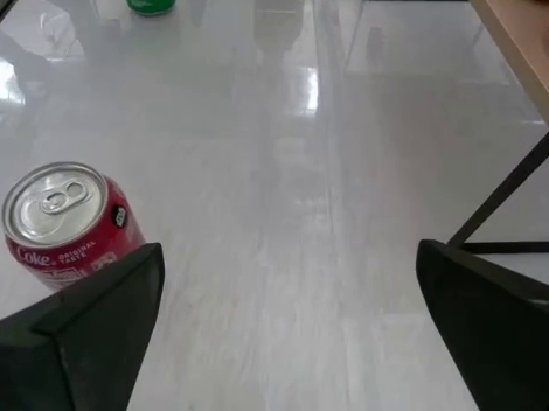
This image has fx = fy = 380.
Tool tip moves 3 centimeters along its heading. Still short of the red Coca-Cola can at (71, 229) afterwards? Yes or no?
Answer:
yes
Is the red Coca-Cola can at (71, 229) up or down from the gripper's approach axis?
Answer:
Go down.
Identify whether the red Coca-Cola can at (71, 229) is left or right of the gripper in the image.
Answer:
Left, judging by the image.
